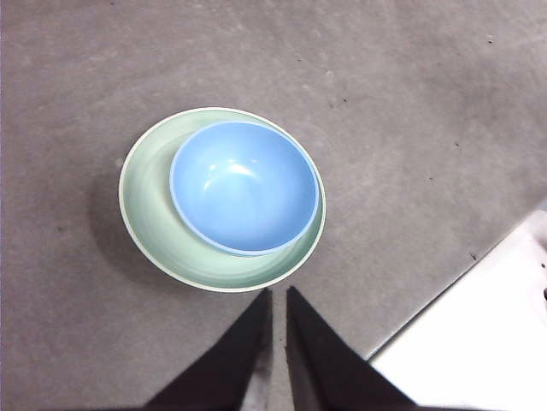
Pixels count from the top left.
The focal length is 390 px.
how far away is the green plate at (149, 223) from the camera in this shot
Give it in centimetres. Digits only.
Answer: 33.2
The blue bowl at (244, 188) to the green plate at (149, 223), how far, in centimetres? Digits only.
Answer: 10.1
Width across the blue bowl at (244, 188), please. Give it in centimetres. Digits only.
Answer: 13.5
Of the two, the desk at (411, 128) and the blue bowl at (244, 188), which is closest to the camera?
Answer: blue bowl
